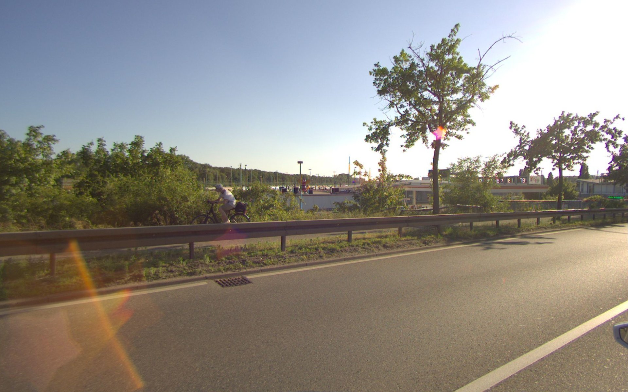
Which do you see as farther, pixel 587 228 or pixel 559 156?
pixel 559 156

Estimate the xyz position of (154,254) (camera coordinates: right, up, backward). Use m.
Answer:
(-3.25, -1.09, -6.46)

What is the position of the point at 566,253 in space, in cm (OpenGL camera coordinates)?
(653, -139, -841)

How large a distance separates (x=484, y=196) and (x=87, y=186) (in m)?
20.4

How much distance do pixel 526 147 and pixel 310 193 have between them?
24.6 m

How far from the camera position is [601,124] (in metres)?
17.4

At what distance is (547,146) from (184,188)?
1896cm

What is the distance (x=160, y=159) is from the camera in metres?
12.4

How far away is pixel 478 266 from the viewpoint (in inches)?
264

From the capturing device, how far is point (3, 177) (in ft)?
27.7

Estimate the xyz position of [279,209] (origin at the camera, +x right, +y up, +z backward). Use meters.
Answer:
(-1.39, -0.41, -12.23)

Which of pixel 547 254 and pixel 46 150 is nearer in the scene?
pixel 547 254

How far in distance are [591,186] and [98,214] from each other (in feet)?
286

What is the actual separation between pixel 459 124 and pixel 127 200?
11113 mm

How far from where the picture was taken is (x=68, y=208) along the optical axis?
29.3 feet

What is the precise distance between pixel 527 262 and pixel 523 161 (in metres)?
13.6

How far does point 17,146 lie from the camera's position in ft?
27.3

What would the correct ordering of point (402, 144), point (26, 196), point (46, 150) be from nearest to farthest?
1. point (26, 196)
2. point (46, 150)
3. point (402, 144)

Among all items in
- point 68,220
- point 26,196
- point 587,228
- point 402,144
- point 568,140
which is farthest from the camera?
point 568,140

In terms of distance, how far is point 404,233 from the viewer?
10.5m

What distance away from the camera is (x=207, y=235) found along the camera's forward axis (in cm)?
579

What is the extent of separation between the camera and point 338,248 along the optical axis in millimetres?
7386
